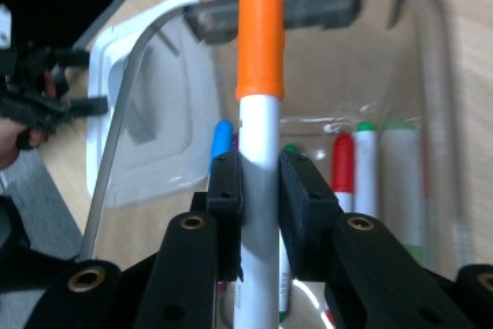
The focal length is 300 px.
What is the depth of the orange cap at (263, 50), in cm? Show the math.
Physical span ≈ 1.6 cm
Opposite edges: (238, 50), (282, 50)
Apparent span = 282 - 238 = 44 px
Depth = focal length * physical span / apparent span = 300 * 1.6 / 44 = 10.9 cm
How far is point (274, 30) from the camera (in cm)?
11.0
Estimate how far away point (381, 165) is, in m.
0.230
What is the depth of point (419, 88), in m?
0.118
